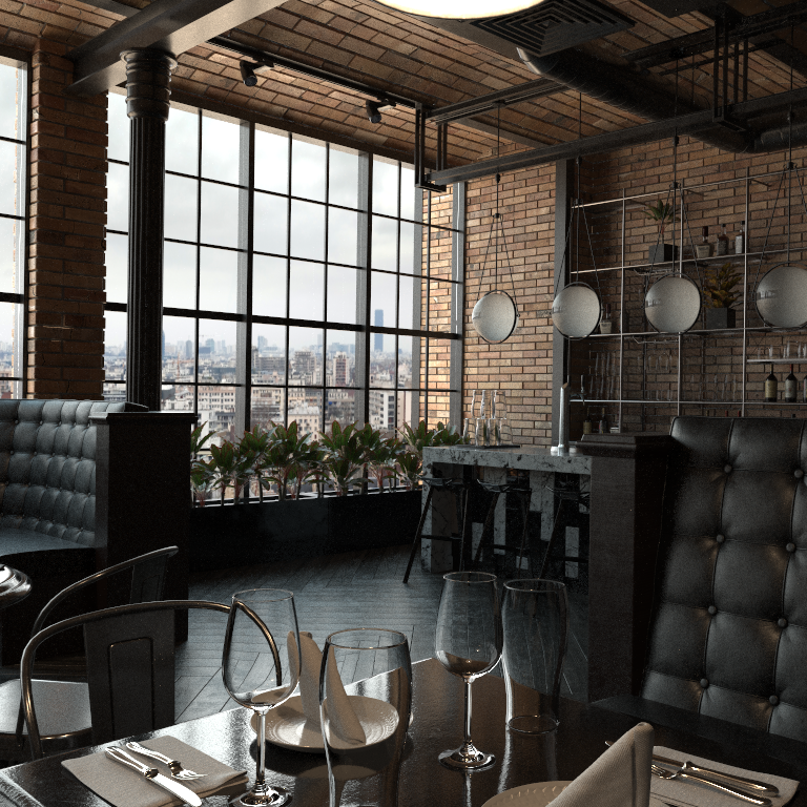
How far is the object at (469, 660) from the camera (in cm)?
123.9
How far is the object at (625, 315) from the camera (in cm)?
810.2
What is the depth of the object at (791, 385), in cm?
707.5
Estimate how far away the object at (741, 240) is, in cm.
733.3
